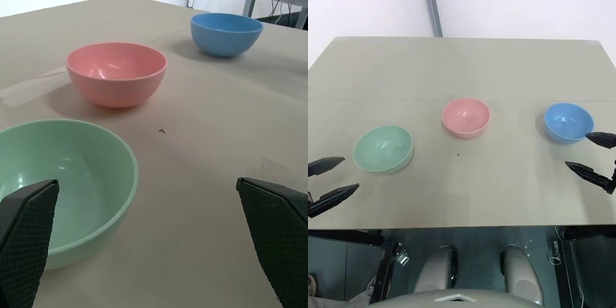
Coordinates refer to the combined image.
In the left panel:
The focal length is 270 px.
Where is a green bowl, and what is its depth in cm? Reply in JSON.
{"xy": [82, 192], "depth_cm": 22.9}
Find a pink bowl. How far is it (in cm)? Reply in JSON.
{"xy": [115, 72], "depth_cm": 40.6}
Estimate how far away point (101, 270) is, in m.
0.184
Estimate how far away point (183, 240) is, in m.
0.201
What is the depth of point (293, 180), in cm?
25.2
